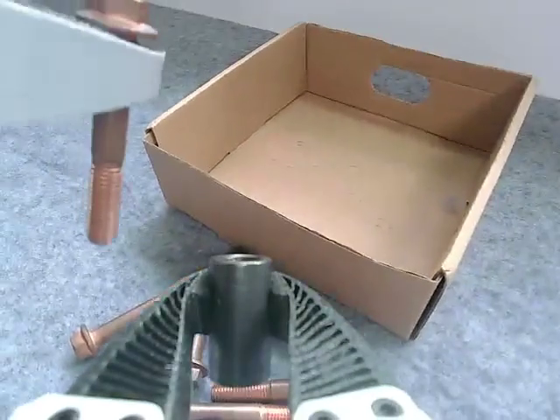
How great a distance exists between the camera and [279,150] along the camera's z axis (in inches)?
13.49

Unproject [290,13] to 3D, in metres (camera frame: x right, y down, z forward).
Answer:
(0.018, -0.221, 0.475)

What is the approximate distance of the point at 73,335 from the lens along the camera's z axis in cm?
22.6

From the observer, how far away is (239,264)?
0.353ft

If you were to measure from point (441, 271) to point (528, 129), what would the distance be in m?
0.235

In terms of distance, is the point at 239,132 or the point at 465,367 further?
the point at 239,132

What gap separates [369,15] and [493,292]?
0.316m

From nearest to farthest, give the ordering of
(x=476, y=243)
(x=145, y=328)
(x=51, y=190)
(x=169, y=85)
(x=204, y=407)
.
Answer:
1. (x=145, y=328)
2. (x=204, y=407)
3. (x=476, y=243)
4. (x=51, y=190)
5. (x=169, y=85)

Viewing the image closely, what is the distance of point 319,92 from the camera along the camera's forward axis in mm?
392

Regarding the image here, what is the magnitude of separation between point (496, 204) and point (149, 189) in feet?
0.860

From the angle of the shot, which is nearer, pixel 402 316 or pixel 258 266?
pixel 258 266

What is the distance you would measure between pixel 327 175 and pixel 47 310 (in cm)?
21.5

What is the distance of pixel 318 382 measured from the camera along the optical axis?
0.081 metres

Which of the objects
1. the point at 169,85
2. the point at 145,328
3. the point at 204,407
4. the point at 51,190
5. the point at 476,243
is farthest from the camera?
the point at 169,85

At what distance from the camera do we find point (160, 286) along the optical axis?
255mm

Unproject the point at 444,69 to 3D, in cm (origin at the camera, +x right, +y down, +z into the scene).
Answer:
(12.9, -10.0, 30.6)

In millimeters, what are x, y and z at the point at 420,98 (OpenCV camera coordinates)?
(137, -97, 380)

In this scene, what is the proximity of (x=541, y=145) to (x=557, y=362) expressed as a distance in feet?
0.621

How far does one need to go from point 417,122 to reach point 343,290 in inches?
7.44

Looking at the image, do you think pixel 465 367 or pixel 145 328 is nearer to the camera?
pixel 145 328

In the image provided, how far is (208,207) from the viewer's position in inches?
10.41

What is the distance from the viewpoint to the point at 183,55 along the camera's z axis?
0.466 metres

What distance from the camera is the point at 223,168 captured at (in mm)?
331
